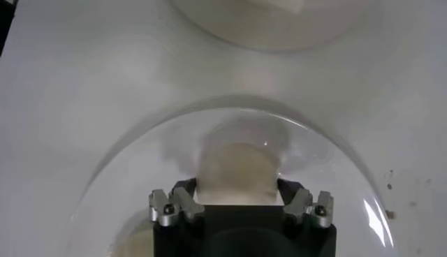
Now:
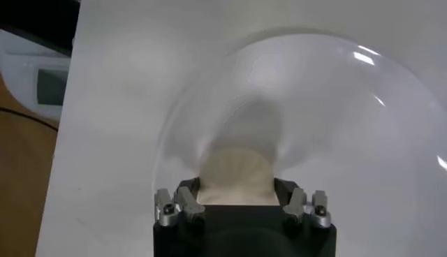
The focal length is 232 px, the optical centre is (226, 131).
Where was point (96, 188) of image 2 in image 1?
out of view
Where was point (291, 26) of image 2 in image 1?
[232, 91]
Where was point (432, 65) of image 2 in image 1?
[370, 140]
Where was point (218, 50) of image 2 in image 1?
[153, 113]
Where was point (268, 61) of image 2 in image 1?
[201, 131]
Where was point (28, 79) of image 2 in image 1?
out of view
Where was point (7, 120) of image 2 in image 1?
out of view
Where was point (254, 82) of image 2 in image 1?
[185, 152]
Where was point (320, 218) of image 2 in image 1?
on the gripper
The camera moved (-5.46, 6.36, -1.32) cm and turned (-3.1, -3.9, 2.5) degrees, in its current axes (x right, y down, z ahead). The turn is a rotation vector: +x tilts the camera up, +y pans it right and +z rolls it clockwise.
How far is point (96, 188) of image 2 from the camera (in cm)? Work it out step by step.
In image 1: out of view, so can't triangulate
Estimated depth ≈ 25.1 cm
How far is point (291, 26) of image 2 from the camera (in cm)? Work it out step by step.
In image 1: (232, 91)
Lens distortion: small
Corrected for the turn = (232, 91) rotated by (3.1, 3.9, -2.5) degrees = (246, 77)
Shift in y = 77 - 26 = 51 px
Pixels from centre = 77 - 131 = -54 px
Depth = (focal length * move down - pixels from centre * move ahead) / shift = (232 * 6.36 - (-54) * (-1.32)) / 51 = (1475.52 - 71.28) / 51 = 1404.24 / 51 = 27.5 cm
